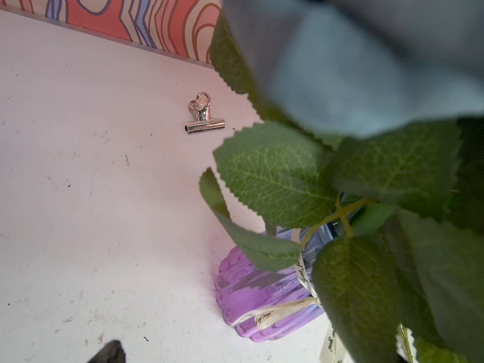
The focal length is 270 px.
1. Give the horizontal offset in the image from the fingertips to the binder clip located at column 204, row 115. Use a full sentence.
Relative to the jaws, the side-to-side position of the binder clip located at column 204, row 115 is 0.059m to the left.
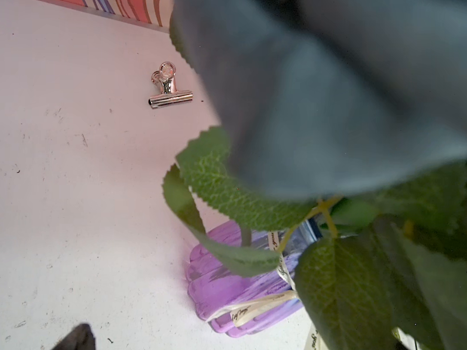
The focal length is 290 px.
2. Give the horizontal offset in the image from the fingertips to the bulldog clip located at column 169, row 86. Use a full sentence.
Relative to the jaws, the side-to-side position of the bulldog clip located at column 169, row 86 is 0.078m to the left.
